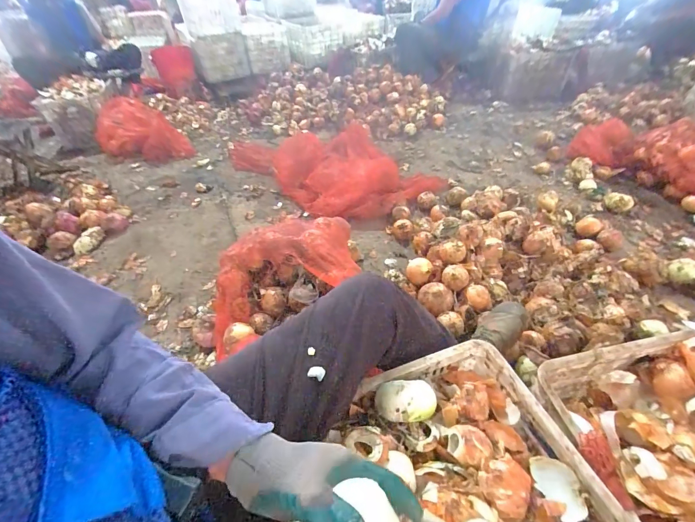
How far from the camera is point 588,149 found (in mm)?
1617

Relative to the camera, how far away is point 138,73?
83.27 inches

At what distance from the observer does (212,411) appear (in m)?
0.361

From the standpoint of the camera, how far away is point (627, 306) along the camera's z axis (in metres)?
0.948

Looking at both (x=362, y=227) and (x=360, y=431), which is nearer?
(x=360, y=431)

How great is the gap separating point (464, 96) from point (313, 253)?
2145mm

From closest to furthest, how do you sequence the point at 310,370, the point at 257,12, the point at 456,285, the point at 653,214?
the point at 310,370 → the point at 456,285 → the point at 653,214 → the point at 257,12

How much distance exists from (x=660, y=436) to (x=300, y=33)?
2444mm

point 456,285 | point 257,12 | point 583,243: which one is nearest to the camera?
point 456,285

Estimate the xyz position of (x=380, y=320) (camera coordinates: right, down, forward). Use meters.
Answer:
(0.057, 0.102, 0.566)

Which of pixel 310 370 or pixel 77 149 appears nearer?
pixel 310 370

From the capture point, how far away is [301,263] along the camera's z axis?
3.083ft

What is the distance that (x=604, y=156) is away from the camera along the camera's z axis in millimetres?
1604

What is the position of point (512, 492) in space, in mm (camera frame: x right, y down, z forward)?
(225, 315, 444)

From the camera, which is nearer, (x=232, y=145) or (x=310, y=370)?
(x=310, y=370)

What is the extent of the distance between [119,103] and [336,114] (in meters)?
1.146

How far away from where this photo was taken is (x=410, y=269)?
1057 millimetres

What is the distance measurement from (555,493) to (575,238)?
3.416ft

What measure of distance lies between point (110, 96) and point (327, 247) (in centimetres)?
162.7

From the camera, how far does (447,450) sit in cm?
50.9

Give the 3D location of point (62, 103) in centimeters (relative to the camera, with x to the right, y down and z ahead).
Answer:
(-146.4, -80.9, 167.4)

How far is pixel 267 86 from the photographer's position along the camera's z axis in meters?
2.194

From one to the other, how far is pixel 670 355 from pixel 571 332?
0.752 ft
